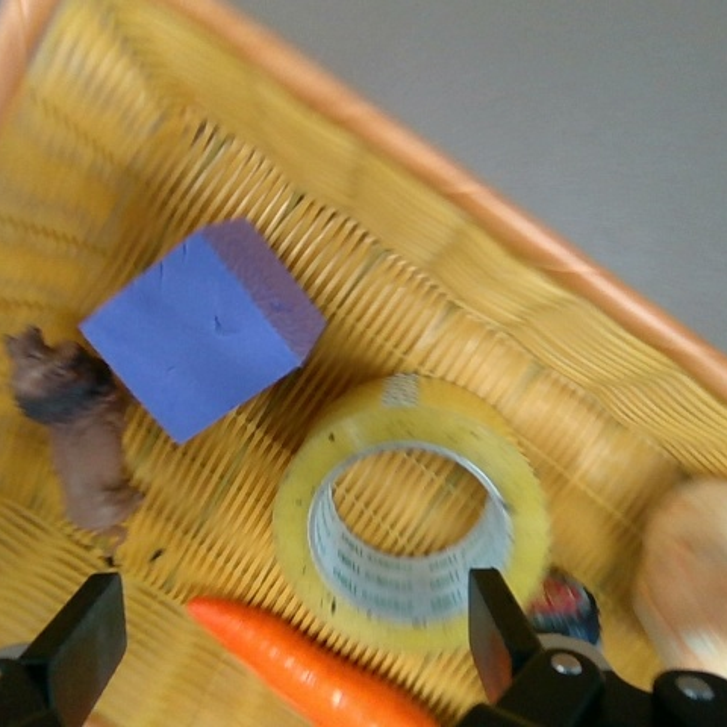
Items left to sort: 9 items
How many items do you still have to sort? 9 items
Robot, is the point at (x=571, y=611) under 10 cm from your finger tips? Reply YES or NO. NO
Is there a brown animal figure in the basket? Yes, there is a brown animal figure in the basket.
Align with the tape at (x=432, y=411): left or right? right
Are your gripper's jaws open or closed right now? Open
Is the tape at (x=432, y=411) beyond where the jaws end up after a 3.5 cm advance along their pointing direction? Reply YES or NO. YES
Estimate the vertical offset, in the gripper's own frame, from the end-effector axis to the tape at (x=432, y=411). 3.6 cm up
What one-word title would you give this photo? Basket
